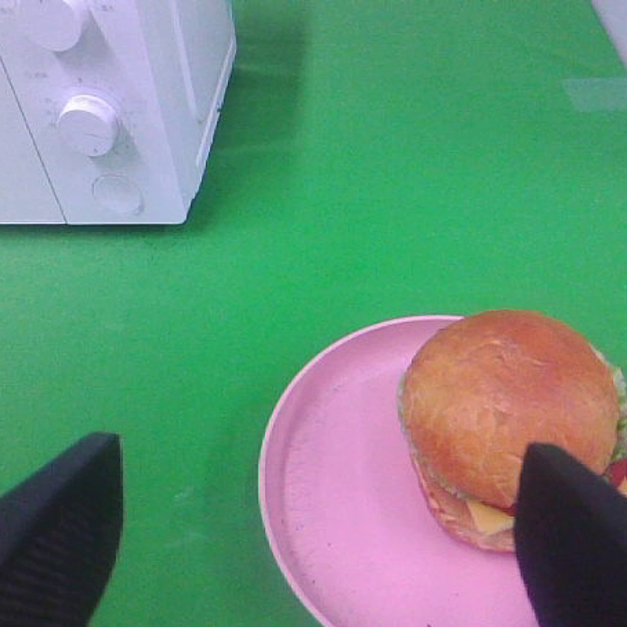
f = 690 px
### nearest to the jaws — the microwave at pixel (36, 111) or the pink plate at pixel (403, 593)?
Looking at the microwave at pixel (36, 111) and the pink plate at pixel (403, 593), the one closer to the robot's fingers is the pink plate.

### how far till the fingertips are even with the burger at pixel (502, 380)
The axial distance from the jaws to the burger at pixel (502, 380) is 17.5 cm.

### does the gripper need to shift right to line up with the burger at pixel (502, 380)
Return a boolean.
true

